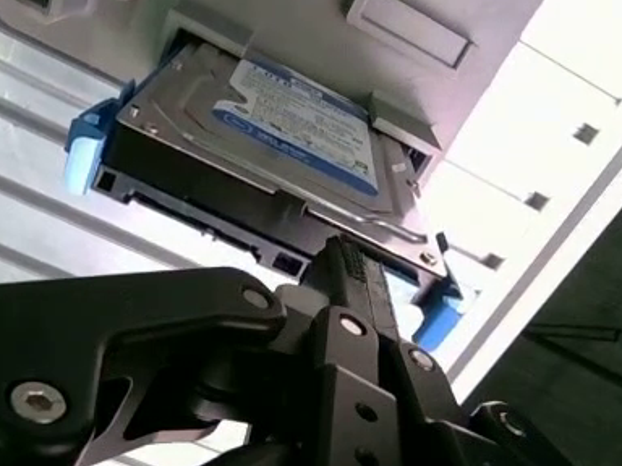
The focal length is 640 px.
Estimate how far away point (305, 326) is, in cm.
12.8
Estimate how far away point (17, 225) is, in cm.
34.8
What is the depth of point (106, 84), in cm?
30.7
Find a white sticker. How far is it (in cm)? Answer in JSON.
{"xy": [289, 114], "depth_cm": 23.1}
